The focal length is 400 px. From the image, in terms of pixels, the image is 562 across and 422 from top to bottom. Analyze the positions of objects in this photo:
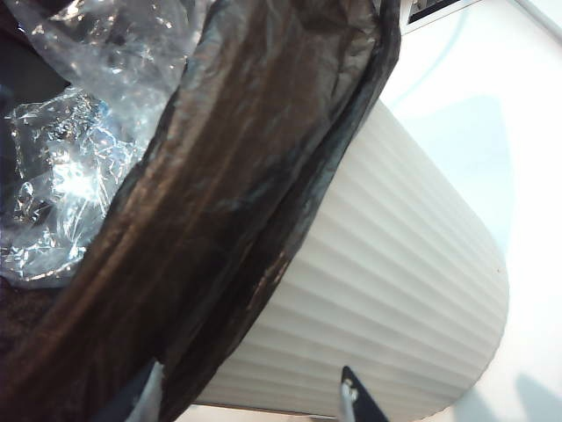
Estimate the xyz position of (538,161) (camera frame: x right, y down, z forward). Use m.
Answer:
(0.187, -0.036, 0.297)

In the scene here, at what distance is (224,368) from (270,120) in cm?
9.2

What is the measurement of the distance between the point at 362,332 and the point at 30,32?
0.194 metres

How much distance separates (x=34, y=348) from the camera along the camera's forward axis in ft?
0.352

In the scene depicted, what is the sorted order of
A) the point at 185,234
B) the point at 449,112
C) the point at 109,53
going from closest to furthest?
the point at 185,234, the point at 109,53, the point at 449,112

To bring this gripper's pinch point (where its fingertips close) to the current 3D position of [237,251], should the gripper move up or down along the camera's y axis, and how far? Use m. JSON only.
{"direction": "up", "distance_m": 0.025}

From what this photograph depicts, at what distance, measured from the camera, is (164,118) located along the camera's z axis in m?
0.107

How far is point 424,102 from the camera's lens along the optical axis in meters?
0.415

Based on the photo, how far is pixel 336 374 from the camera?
17.6cm

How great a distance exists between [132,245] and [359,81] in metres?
0.091

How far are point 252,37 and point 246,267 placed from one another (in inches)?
2.59

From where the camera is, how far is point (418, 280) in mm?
188

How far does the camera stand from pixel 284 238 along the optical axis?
0.122 m

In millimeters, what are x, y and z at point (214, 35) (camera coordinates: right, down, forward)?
(-19, -47, 108)

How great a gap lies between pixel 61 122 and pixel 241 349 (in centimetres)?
16.1

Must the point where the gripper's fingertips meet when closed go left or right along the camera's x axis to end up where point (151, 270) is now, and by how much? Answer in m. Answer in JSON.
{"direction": "left", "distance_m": 0.027}

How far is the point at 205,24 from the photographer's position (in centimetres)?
11.2

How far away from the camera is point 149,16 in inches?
6.69

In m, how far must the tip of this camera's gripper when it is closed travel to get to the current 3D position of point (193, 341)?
0.034

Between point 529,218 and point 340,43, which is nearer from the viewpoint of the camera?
point 340,43

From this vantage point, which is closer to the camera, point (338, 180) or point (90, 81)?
point (338, 180)

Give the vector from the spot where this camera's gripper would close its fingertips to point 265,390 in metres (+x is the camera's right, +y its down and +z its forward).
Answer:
(0.001, 0.037, 0.069)

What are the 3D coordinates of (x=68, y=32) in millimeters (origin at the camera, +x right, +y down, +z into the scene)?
(-98, -80, 180)

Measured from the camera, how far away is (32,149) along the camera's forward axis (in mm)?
209

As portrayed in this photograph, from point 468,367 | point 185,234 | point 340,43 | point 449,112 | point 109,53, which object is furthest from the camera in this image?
point 449,112

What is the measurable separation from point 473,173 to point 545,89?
85 mm

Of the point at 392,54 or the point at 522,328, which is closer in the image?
the point at 392,54
